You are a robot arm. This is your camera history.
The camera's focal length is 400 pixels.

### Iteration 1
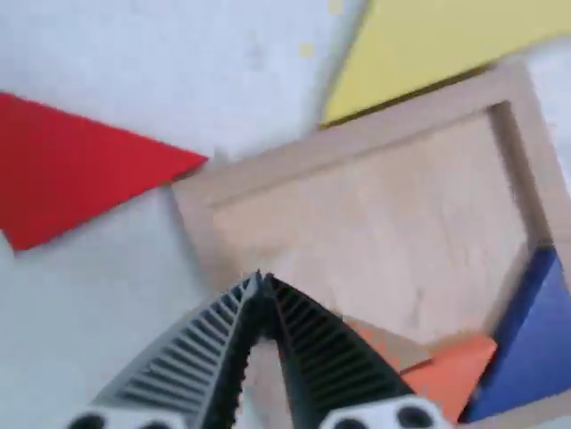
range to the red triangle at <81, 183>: 12.4 centimeters.

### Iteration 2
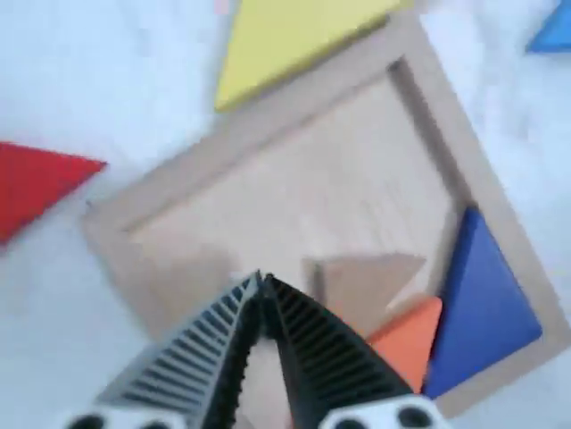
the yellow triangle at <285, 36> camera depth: 12.3 centimeters.
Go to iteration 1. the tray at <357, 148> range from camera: 13.0 centimeters.
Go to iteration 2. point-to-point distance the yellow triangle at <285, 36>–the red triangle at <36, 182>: 8.8 centimeters.
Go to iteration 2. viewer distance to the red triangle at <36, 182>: 12.3 centimeters.
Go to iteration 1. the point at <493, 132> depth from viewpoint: 13.5 centimeters.
